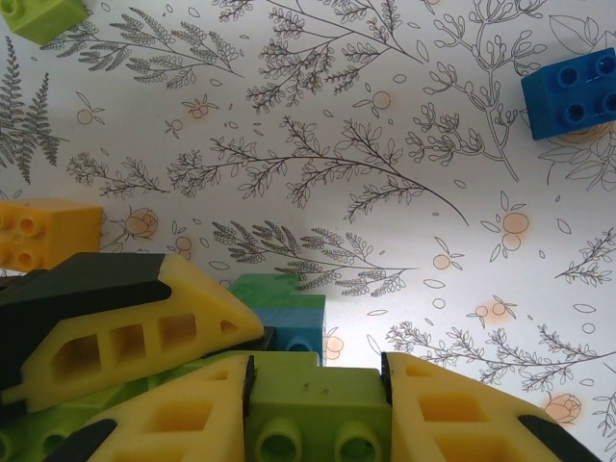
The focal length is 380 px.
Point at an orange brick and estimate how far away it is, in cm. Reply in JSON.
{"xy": [38, 231], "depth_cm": 17.1}
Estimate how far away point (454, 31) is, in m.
0.18
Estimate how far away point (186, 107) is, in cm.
19.9
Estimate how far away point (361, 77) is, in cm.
19.1
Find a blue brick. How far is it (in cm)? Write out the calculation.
Location: (573, 91)
Edge pixels: (564, 61), (583, 129)
Span in pixels = sqrt((583 - 564)**2 + (129 - 61)**2) = 71 px
True span ~ 3.1 cm
Depth = focal length * true span / span in pixels = 380 * 3.1 / 71 = 16.6 cm
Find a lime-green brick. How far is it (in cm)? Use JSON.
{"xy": [318, 400], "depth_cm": 7.7}
